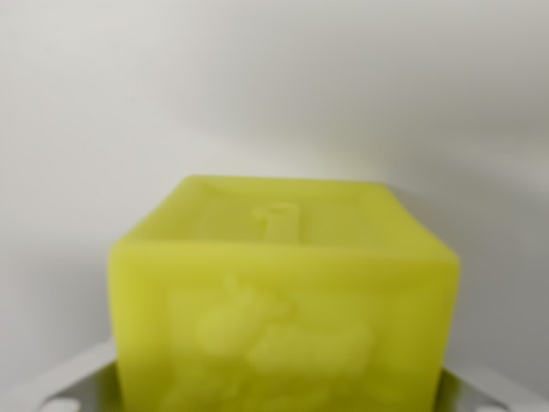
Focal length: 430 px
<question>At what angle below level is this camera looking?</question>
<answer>74 degrees</answer>
